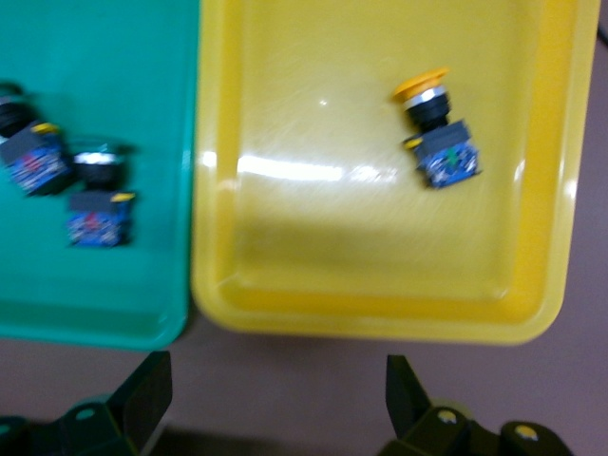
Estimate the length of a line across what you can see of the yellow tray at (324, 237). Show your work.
True span ~ 26.3 cm
Opposite edges: (198, 158), (576, 172)
Span in the image = sqrt((576 - 198)**2 + (172 - 158)**2) = 378 px
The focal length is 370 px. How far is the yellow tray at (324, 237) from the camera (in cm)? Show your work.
Distance = focal length * true span / span in the image = 370 * 26.3 / 378 = 25.7 cm
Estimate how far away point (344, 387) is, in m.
0.297
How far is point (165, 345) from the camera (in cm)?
27.1
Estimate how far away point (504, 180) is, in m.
0.282
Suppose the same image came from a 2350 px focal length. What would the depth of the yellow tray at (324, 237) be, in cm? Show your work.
Distance = focal length * true span / span in the image = 2350 * 26.3 / 378 = 163.5 cm
